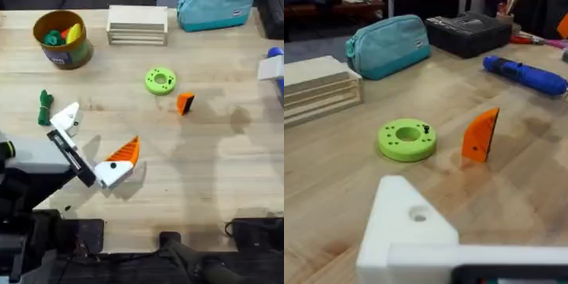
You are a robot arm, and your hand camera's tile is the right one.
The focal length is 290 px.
To grasp the wedge near [480, 135], the gripper must open about 39mm.
